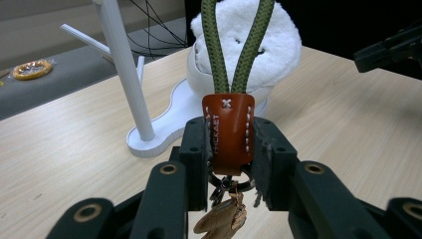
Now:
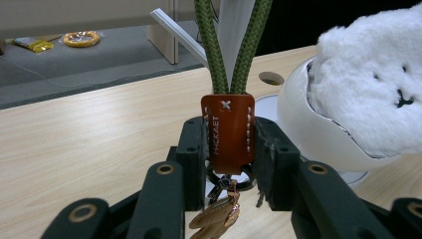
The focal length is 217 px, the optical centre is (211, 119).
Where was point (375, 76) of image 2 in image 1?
[236, 40]
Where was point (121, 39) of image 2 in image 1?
[75, 62]
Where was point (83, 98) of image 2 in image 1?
[38, 110]
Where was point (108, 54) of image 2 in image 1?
[65, 79]
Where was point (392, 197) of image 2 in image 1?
[282, 123]
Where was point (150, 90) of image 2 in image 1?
[96, 92]
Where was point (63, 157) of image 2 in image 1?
[30, 154]
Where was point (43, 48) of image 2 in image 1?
out of view
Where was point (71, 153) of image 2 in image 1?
[36, 150]
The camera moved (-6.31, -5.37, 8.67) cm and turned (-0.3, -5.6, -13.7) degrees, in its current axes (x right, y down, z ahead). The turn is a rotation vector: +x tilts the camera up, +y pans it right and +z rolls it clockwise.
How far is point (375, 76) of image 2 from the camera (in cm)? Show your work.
In image 1: (236, 40)
Lens distortion: small
Without the rotation = (236, 40) rotated by (0.3, 5.6, 13.7) degrees = (276, 48)
Shift in x = 276 - 375 = -99 px
Pixels from centre = 276 - 211 = 65 px
Depth = (focal length * move right - pixels from centre * move ahead) / shift = (217 * (-6.31) - 65 * 8.67) / (-99) = (-1369.27 - 563.55) / (-99) = -1932.82 / (-99) = 19.5 cm
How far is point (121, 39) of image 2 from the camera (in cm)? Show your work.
In image 1: (75, 62)
Lens distortion: small
Without the rotation = (75, 62) rotated by (0.3, 5.6, 13.7) degrees = (119, 37)
Shift in x = 119 - 121 = -2 px, too small to triangulate
Depth ≈ 194.4 cm
